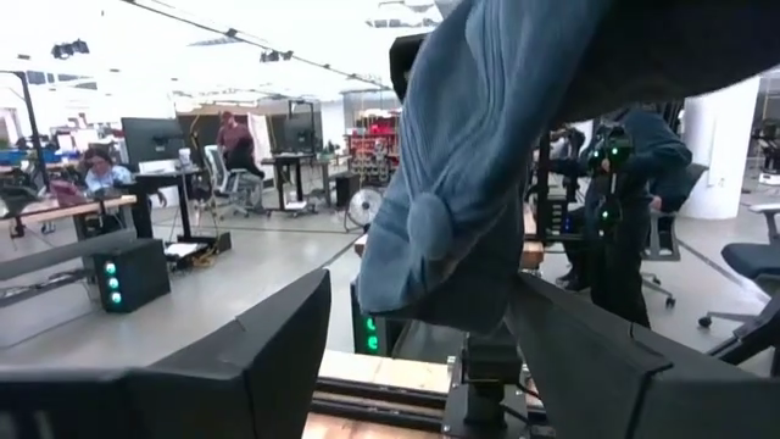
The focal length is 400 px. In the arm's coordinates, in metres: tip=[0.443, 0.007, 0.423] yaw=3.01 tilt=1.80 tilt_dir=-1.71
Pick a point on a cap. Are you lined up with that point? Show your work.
Cap: pixel (488, 160)
Spot straight below the gripper: (429, 291)
Offset right in the picture ≈ 0.013 m
Offset up in the picture ≈ -0.012 m, ignoring height (the point only appears above the landing spot because of the viewpoint)
Picture right, in the arm's axes = (cos(yaw), sin(yaw)) = (cos(3.01), sin(3.01)) = (-0.991, 0.131)
Picture up, in the arm's axes = (-sin(yaw), cos(yaw)) = (-0.131, -0.991)
Move = offset right * picture right + offset up * picture up = 0.013 * (-0.991, 0.131) + (-0.012) * (-0.131, -0.991) = (-0.011, 0.014) m
Target = tip + move = (0.443, 0.007) + (-0.011, 0.014) = (0.432, 0.021) m
Distance to move = sqrt((-0.011)^2 + 0.014^2) = 0.018 m
Lined up (within 0.02 m)? 0.018 < 0.02, so yes
